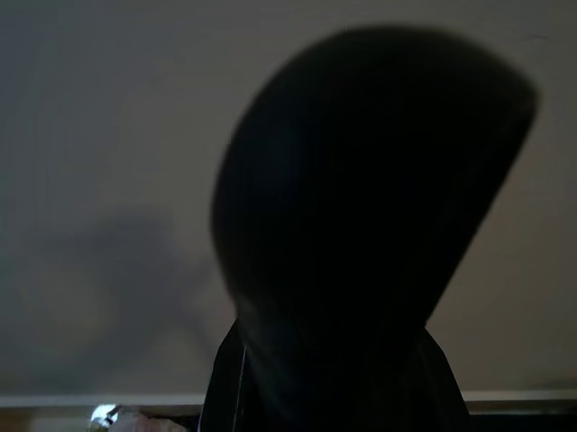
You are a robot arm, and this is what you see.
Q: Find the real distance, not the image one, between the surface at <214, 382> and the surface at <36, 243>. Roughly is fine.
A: Best guess: 29cm.
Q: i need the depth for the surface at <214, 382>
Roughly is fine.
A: I'd say 7cm.
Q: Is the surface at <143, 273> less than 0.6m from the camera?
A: yes
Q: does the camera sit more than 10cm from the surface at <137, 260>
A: yes
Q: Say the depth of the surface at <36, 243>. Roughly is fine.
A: It's 29cm away.
